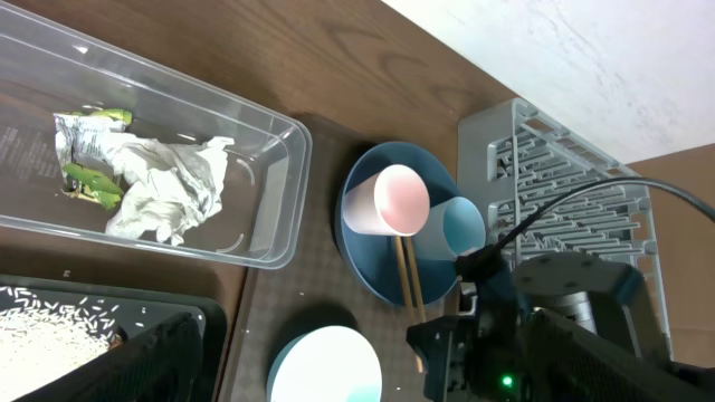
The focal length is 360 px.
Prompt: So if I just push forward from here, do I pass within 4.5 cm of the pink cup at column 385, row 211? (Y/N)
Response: N

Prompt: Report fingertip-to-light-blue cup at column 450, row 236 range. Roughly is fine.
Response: 38 cm

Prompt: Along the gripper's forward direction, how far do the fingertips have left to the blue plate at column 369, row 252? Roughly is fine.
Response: 31 cm

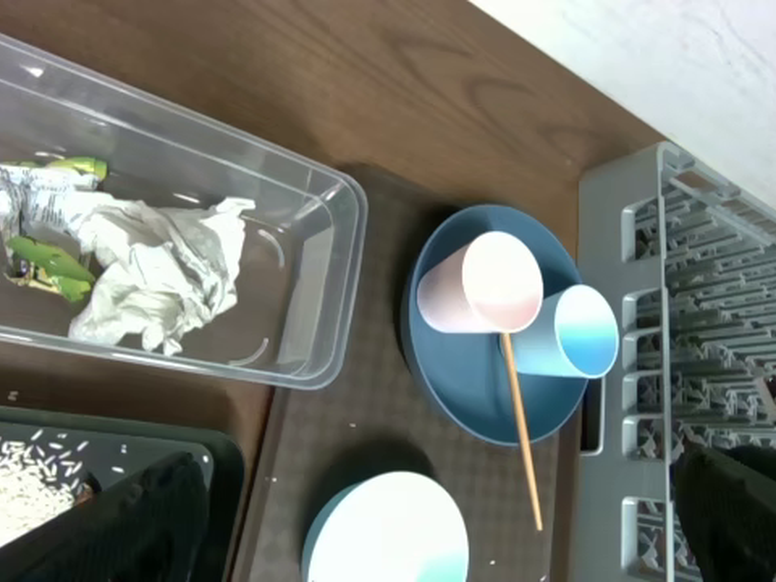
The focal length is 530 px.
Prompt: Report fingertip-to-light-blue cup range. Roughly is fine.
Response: 34 cm

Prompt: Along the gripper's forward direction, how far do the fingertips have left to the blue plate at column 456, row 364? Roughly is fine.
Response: 31 cm

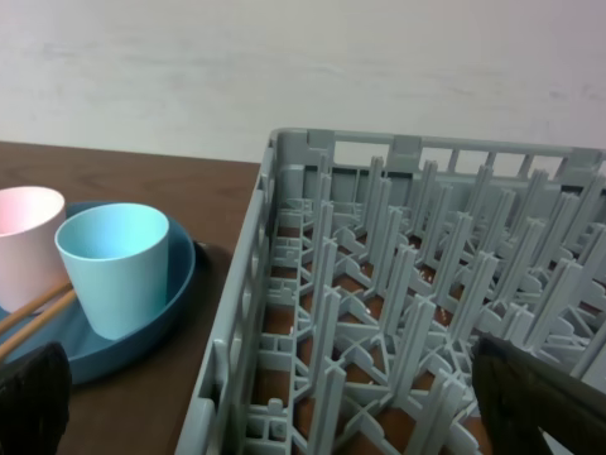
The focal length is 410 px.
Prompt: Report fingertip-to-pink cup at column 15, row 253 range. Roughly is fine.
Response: 26 cm

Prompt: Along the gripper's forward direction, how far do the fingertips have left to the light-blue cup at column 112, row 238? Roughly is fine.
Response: 21 cm

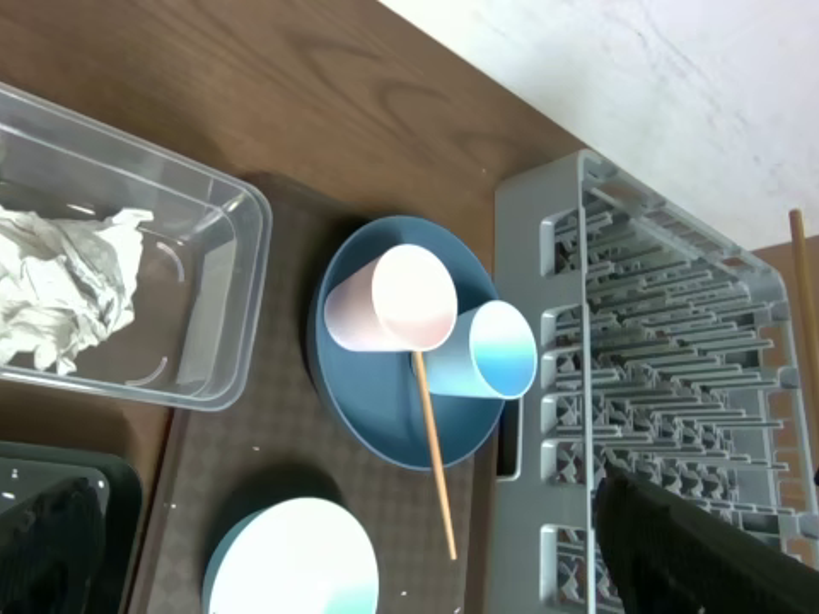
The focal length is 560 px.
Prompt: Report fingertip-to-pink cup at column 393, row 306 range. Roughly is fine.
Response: 29 cm

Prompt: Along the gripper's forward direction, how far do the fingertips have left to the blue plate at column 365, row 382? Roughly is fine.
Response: 31 cm

